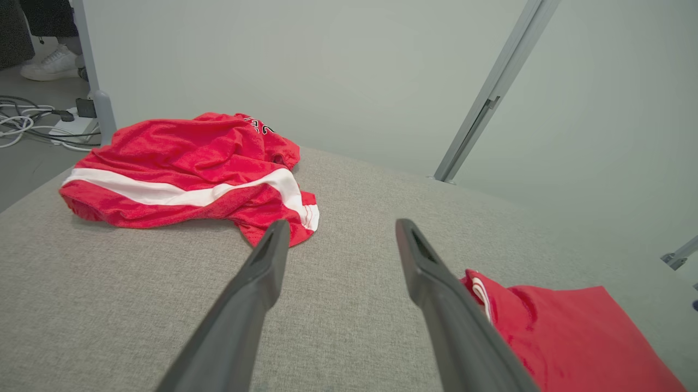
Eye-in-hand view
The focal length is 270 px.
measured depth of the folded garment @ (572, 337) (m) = 0.234
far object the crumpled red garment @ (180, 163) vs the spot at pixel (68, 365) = crumpled red garment @ (180, 163)
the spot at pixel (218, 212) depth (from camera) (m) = 0.247
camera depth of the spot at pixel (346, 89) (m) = 0.684
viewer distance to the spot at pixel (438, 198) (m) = 0.431
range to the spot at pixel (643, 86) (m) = 0.648
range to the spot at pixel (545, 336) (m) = 0.231
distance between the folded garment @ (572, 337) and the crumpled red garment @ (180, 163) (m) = 0.423
